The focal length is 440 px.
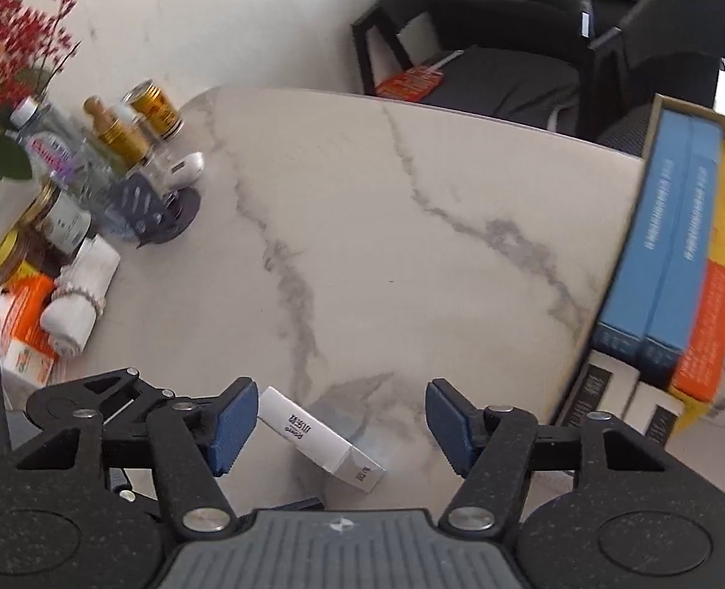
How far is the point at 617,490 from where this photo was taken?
0.195 ft

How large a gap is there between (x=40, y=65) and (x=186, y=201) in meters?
0.269

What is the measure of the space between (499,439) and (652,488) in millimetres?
33

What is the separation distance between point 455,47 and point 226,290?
1023 mm

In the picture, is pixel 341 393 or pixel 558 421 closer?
pixel 558 421

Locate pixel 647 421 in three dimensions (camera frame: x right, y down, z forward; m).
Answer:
(0.134, 0.060, 0.175)

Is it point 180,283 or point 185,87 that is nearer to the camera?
point 180,283

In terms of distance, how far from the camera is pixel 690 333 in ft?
0.561

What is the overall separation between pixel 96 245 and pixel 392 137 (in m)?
0.367

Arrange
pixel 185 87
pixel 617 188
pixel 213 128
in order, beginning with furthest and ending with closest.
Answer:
pixel 185 87, pixel 213 128, pixel 617 188

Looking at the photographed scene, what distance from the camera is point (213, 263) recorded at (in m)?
0.452

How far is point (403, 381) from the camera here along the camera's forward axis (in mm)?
326

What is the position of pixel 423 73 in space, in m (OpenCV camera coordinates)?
(0.155, -0.540, 1.007)

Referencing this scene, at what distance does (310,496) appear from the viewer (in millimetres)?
300

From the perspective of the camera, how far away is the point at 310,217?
440mm

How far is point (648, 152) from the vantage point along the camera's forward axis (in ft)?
0.722

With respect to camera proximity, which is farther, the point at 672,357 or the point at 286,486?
the point at 286,486

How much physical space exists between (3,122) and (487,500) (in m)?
0.555

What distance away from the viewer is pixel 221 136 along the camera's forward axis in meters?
0.579

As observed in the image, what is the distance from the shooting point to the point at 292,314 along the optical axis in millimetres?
387

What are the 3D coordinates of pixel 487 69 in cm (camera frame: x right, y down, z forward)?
(30.4, -53.2, 95.3)

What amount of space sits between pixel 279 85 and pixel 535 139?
598mm

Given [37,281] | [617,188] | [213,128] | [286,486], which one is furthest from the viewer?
[213,128]
